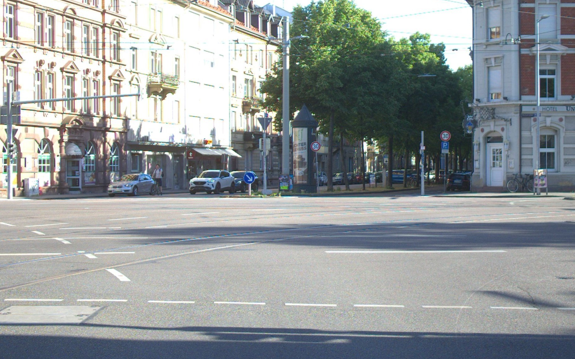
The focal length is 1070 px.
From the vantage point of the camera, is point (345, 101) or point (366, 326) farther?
point (345, 101)

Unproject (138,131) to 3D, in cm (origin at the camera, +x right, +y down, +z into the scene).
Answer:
(-1073, -343, 7672)

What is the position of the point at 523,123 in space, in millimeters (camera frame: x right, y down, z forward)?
(12717, -3015, 57622)

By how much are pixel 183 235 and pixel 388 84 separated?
50.1m

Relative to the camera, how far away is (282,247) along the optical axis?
58.1 feet

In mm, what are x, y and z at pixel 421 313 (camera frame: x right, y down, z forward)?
(1327, 1323, 10605)

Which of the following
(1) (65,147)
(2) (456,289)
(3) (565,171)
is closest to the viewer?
(2) (456,289)

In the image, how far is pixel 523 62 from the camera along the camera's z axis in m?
57.5

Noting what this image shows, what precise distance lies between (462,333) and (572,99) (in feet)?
165

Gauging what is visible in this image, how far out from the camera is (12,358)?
25.4 feet

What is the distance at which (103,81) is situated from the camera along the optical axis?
72.3m

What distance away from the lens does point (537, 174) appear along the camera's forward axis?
5745 centimetres

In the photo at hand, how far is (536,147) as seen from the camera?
57.5 meters

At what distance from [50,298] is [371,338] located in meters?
3.75

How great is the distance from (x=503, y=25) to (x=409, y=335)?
5166 centimetres

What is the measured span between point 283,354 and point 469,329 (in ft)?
6.78

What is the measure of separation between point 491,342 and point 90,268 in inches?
270

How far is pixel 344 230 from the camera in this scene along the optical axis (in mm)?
21921

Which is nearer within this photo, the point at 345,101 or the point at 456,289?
the point at 456,289

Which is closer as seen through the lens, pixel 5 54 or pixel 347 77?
pixel 5 54

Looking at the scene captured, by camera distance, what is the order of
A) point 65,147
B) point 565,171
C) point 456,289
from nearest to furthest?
point 456,289 < point 565,171 < point 65,147

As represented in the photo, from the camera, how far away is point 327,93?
67651 millimetres

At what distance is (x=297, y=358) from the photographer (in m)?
8.15
